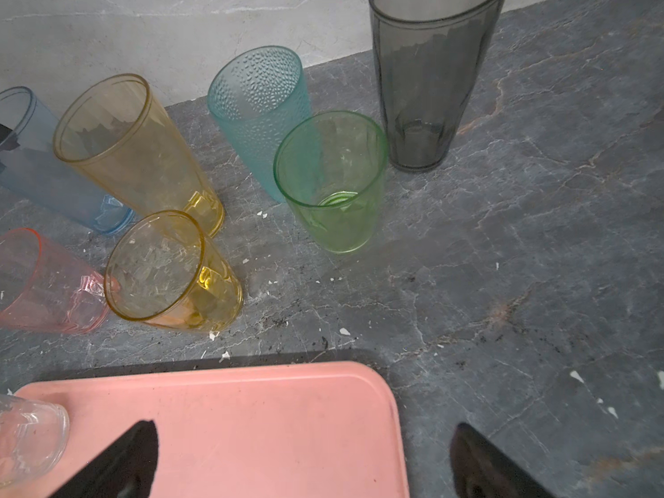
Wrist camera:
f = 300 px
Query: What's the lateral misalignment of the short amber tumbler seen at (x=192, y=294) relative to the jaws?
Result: Left 7.4 cm.
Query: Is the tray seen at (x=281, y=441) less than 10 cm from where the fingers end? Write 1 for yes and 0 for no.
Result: 0
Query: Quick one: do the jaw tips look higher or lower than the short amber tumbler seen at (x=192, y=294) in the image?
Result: Lower.
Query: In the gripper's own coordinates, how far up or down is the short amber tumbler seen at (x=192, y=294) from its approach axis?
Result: Down 2.4 cm.
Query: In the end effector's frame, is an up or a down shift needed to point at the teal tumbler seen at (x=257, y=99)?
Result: Up.
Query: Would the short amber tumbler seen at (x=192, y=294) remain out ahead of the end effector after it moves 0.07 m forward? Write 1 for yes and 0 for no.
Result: 1
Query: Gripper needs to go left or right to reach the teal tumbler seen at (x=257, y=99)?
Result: Left.
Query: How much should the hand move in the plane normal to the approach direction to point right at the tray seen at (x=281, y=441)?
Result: Left 1.4 cm, down 13.2 cm.
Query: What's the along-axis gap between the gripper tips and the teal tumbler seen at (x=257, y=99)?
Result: 25.0 cm.
